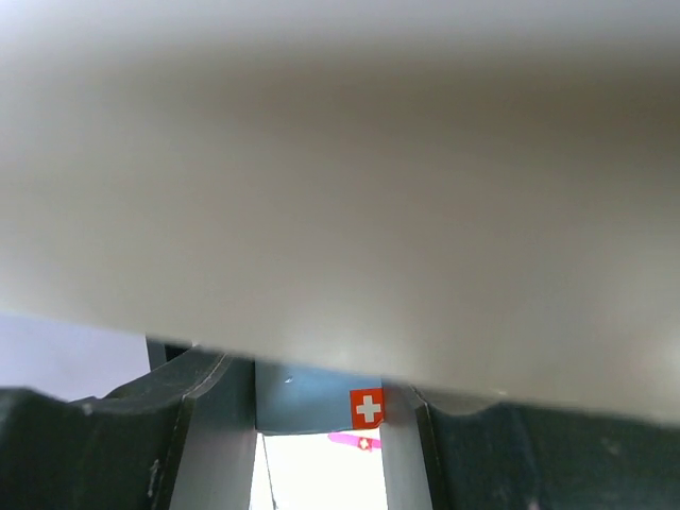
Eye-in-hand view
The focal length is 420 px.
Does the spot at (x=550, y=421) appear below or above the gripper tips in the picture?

In the picture, the spot at (x=550, y=421) is below the gripper tips.

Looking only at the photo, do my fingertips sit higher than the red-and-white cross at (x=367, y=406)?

Yes.

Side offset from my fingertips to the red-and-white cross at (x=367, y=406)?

That's 13 millimeters right.

